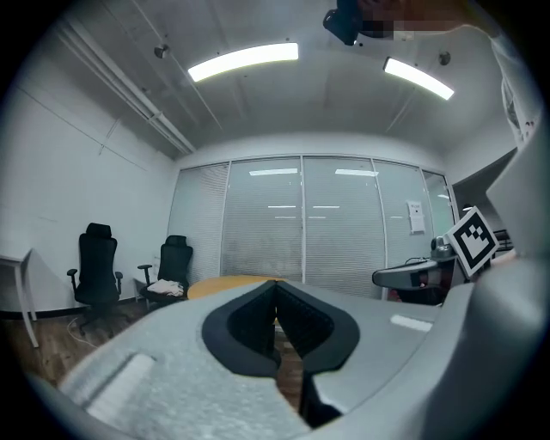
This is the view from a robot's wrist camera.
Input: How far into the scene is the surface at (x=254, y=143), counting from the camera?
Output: 1.94 m.
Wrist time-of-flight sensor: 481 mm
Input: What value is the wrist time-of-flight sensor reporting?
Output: 481 mm
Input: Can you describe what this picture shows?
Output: A fisheye view past dark gripper fingers into a white-walled room with black office chairs, glass partitions with blinds, and bright ceiling lights.
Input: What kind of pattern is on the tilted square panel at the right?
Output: A black and white blocky marker pattern
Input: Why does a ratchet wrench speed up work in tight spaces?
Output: It turns the fastener in one direction and swings back freely, so it needn't be lifted off and repositioned.
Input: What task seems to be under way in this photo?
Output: It isn't clear; the gripper is in an office-like room and isn't visibly holding anything.
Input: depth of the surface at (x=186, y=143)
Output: 1.88 m.
